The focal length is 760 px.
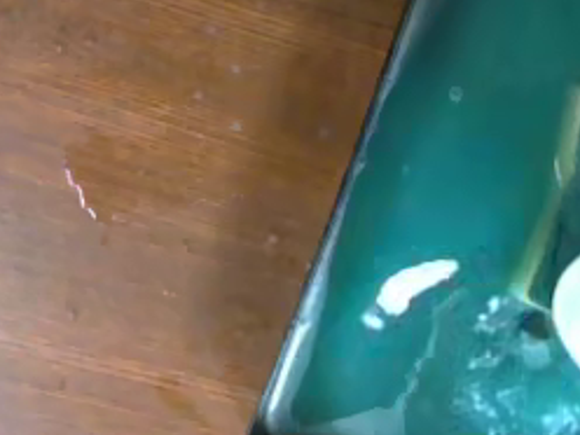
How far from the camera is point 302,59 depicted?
0.313 meters

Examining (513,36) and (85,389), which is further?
(85,389)

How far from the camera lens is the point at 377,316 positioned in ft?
1.066

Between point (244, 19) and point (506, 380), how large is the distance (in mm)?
190

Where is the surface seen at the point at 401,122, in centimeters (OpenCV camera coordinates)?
(4.6, -3.9, 30.9)

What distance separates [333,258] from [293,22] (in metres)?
0.099

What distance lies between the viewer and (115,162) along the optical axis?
323 millimetres

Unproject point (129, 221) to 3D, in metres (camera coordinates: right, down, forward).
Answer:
(-0.066, 0.001, 0.328)

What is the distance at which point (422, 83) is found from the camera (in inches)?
12.03

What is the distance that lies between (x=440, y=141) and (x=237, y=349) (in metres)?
0.125

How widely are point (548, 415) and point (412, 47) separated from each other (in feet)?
0.564

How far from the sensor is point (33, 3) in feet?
1.027

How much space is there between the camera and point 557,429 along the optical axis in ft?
1.086

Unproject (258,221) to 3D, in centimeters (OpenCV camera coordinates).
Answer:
(-1.2, 0.1, 32.6)

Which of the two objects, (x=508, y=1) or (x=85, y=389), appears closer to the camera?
(x=508, y=1)

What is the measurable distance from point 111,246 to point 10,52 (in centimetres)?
8.8

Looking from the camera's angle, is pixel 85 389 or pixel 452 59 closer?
pixel 452 59

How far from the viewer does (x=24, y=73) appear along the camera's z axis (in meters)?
0.318

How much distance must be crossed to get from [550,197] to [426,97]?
0.067m

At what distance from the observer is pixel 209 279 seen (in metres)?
0.331

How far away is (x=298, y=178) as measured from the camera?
32.2 cm
